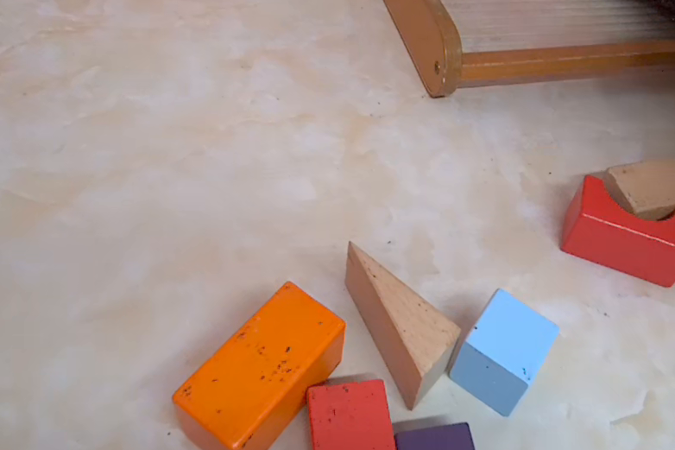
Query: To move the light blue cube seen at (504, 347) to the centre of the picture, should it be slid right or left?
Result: Left.
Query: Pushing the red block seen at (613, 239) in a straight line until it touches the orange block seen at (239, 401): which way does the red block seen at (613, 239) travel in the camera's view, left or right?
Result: Left.
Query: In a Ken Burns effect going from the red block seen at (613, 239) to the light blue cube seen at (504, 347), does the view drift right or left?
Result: Left.
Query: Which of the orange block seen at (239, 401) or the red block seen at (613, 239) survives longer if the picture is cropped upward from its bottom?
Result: The red block.
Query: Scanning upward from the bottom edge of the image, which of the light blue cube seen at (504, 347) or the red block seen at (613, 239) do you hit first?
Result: The light blue cube.
